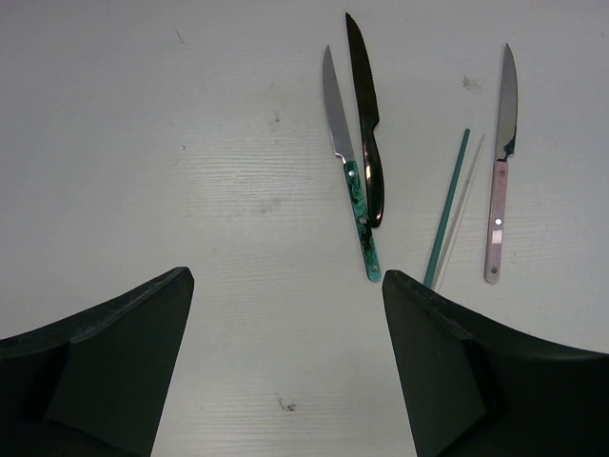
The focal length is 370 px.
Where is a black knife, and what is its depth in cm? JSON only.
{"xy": [374, 175], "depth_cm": 35.2}
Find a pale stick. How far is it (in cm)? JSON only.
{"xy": [461, 209], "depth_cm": 35.2}
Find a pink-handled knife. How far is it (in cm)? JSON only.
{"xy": [497, 206], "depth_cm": 35.0}
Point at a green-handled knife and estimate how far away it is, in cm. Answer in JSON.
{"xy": [353, 186], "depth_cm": 35.0}
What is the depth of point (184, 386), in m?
0.345
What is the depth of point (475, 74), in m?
0.362
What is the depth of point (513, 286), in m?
0.345
